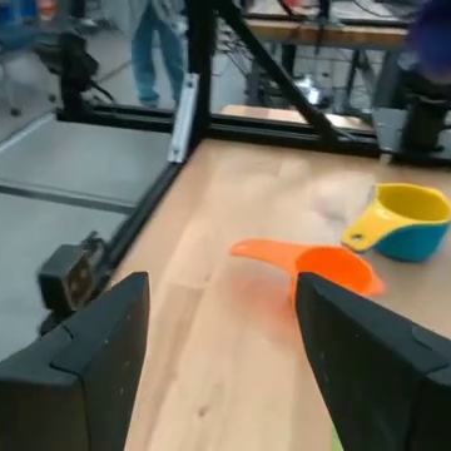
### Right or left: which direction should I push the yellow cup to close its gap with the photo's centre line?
Left

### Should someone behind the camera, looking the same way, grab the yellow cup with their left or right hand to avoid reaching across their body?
Right

